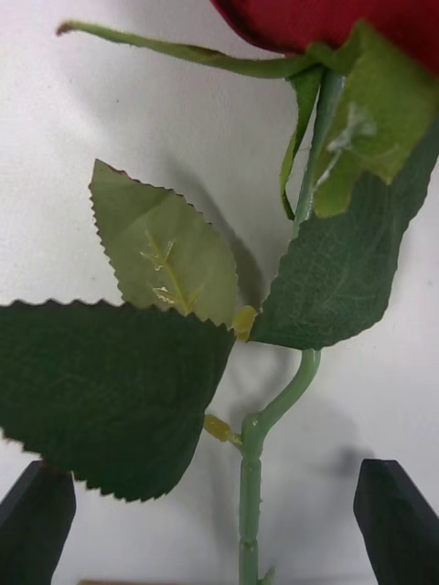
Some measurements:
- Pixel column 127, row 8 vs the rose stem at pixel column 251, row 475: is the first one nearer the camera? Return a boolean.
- True
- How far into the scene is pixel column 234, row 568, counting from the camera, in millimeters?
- Depth: 122 mm.
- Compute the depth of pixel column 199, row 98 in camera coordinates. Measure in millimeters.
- About 85 mm.
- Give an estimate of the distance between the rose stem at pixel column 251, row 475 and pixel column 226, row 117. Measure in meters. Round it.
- About 0.10 m.
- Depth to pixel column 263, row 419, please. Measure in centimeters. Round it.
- 10 cm or so.
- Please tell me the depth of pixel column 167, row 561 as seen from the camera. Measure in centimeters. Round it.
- Around 12 cm.
